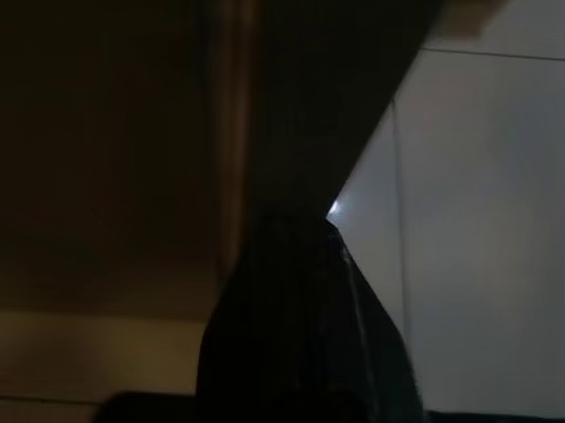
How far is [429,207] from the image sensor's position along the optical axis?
2.532 ft

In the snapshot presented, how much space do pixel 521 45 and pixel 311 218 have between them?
85.6 centimetres

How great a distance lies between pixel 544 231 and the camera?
2.598ft

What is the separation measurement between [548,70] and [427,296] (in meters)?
0.42

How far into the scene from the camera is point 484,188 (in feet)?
2.58

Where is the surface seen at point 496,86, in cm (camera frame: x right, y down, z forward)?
(33.5, -19.6, 83.5)

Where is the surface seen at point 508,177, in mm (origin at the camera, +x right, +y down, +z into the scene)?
(332, -52, 795)

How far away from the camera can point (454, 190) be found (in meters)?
0.78

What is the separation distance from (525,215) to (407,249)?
0.19 meters

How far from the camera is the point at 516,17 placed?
2.773ft

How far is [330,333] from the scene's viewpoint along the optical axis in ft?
0.22

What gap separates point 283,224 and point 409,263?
2.278 feet

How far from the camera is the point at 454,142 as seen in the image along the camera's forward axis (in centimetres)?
80.5

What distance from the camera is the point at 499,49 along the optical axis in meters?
0.82

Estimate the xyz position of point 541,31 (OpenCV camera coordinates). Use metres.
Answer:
(0.413, -0.288, 0.844)

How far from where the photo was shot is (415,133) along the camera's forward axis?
0.80m
